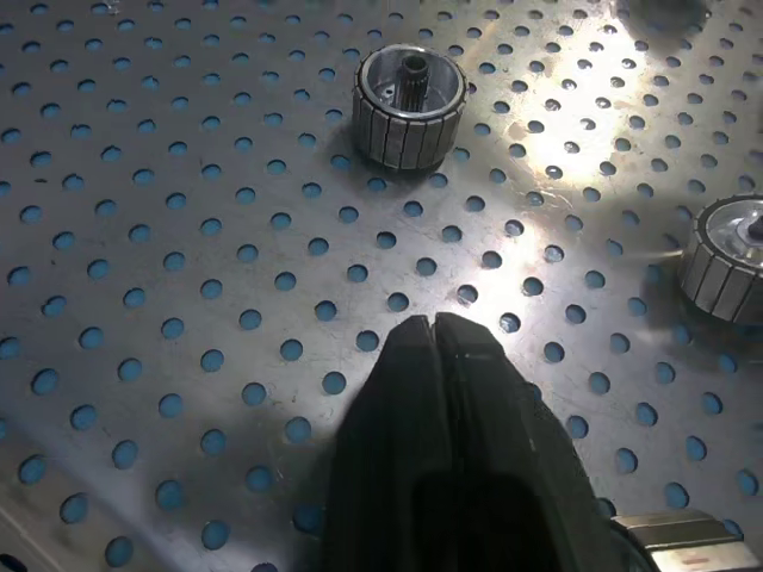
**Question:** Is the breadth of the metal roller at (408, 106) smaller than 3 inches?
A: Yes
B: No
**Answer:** A

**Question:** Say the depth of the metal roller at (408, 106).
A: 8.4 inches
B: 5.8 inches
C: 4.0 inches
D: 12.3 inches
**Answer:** B

